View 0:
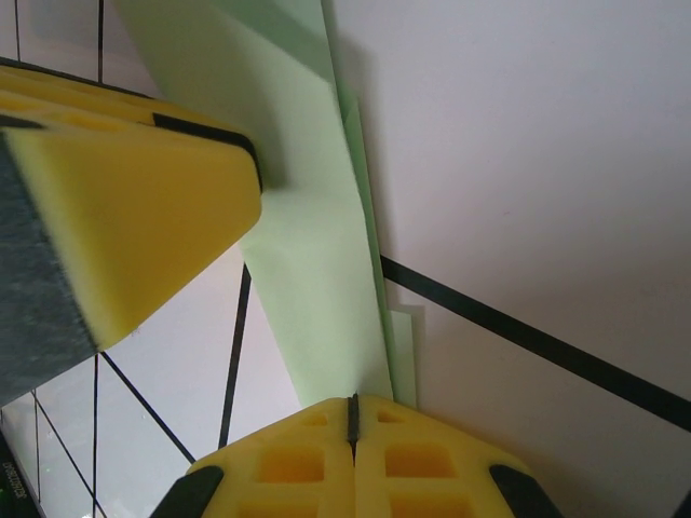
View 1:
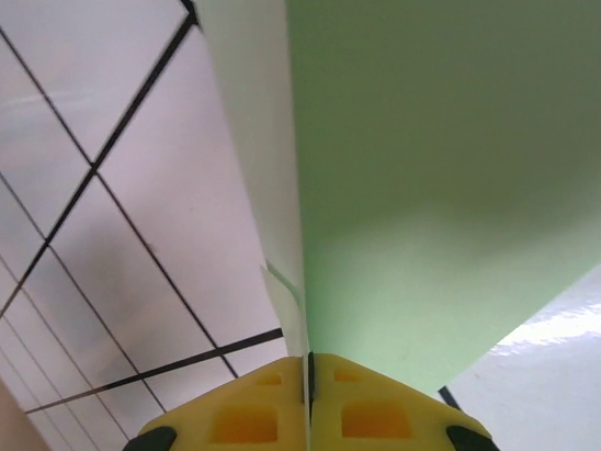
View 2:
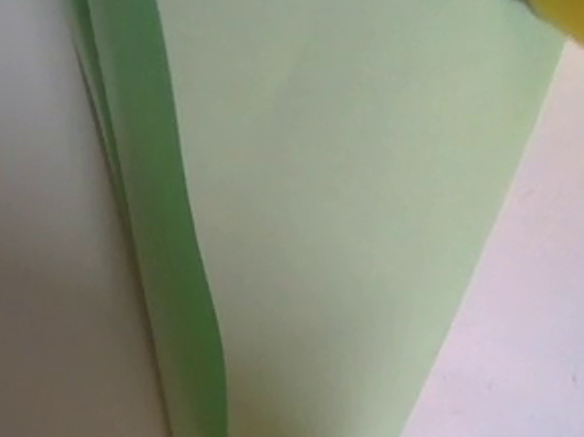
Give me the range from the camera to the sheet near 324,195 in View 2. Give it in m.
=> approx. 0.084 meters
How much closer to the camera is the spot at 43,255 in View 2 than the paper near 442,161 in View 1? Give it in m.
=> 0.036 meters
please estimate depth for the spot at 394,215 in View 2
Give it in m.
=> approx. 0.092 meters
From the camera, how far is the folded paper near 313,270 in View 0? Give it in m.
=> approx. 0.099 meters
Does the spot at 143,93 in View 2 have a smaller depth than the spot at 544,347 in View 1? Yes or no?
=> yes
